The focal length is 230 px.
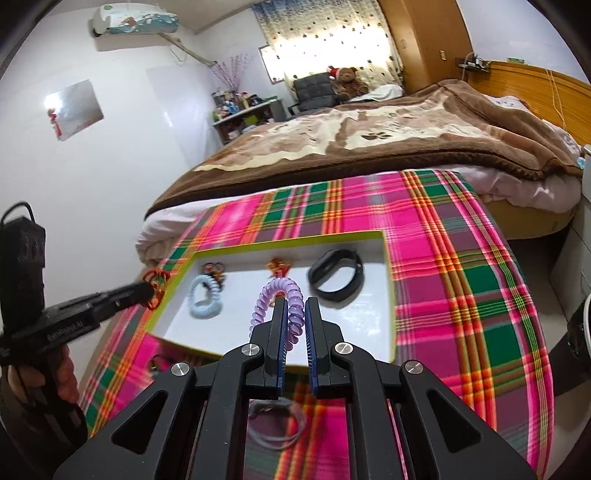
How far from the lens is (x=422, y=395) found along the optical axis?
4.8 cm

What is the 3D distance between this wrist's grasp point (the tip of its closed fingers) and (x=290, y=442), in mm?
116

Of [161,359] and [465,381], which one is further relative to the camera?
[161,359]

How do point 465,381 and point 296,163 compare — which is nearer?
point 465,381

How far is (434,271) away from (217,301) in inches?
10.00

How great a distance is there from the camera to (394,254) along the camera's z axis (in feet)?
0.812

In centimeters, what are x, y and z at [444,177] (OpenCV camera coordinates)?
(26.5, -12.5, 32.2)

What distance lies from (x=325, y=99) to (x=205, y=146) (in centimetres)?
136.8

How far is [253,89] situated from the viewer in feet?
7.317

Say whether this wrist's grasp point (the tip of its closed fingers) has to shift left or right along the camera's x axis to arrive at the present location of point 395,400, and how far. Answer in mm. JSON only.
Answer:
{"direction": "right", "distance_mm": 33}

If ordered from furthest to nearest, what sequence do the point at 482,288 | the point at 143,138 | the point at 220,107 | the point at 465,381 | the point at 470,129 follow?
the point at 220,107 > the point at 143,138 > the point at 470,129 > the point at 482,288 > the point at 465,381

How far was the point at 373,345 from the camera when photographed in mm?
176

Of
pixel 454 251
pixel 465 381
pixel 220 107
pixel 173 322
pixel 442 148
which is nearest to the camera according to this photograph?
pixel 465 381

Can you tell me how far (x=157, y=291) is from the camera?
0.604 feet

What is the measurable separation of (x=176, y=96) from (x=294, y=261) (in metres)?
2.317

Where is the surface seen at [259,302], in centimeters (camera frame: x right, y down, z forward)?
(-2.4, 3.8, 15.3)

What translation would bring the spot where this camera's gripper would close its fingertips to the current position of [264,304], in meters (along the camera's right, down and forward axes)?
(-0.021, 0.002, 0.023)

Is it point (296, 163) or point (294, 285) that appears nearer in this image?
point (294, 285)

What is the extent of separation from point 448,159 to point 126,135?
1.911 m

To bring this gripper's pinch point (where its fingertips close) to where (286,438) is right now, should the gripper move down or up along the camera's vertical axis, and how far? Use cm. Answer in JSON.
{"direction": "down", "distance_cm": 11.5}

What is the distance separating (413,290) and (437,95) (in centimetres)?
166.9

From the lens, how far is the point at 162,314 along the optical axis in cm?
26.0

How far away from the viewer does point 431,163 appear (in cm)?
44.1

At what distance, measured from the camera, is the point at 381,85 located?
187.5 centimetres

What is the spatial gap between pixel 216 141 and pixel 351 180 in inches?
92.67

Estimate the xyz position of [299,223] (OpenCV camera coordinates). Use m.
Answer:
(0.009, -0.039, 0.360)

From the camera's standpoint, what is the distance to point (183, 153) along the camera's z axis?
71.18 inches
